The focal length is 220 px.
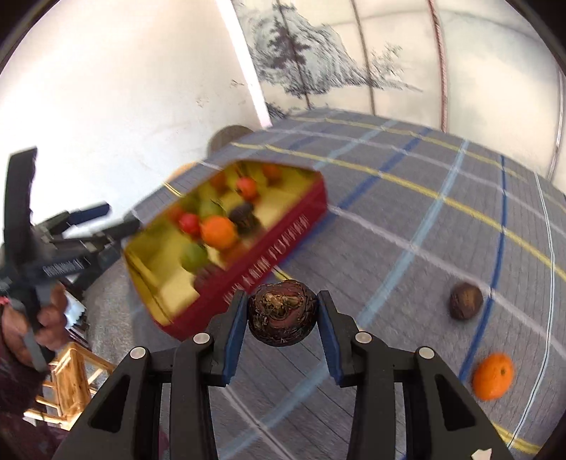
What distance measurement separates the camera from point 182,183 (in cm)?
46.6

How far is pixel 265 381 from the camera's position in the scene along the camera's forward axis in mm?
140

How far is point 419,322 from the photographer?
0.466 feet

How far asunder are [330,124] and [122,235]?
536 millimetres

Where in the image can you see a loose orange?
[492, 376]

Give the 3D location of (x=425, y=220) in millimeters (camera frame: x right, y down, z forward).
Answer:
(168, -13, 218)

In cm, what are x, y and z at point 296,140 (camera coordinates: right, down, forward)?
(3.2, -20.8, 47.8)

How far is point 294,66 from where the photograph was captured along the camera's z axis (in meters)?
1.146

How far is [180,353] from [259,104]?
6.364 ft

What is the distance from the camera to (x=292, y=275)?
0.212 metres

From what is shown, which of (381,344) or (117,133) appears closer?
(381,344)

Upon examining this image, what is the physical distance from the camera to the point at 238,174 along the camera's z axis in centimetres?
35.6

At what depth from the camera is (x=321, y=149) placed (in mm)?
414

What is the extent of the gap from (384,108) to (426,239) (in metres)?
1.000

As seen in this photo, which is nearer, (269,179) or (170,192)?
(269,179)

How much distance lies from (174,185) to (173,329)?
409 mm

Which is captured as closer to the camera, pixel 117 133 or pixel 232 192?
pixel 232 192

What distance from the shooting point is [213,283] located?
16.5 centimetres
